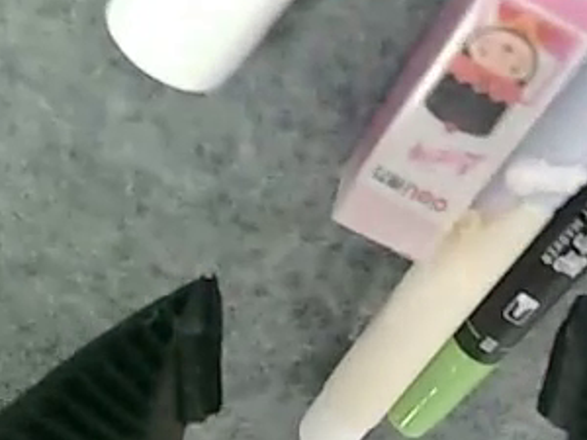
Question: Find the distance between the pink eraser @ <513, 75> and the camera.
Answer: Roughly 11.5 cm.

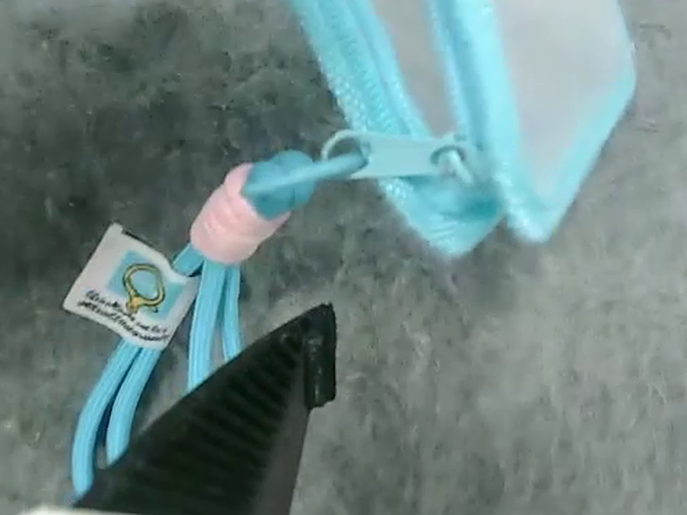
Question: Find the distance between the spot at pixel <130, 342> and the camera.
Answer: Roughly 19.1 cm.

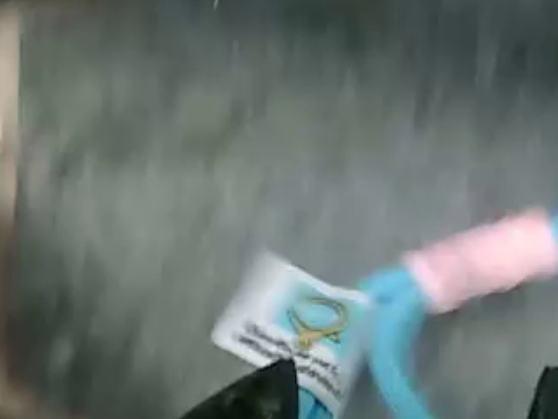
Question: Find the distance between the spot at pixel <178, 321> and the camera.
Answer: Roughly 21.4 cm.

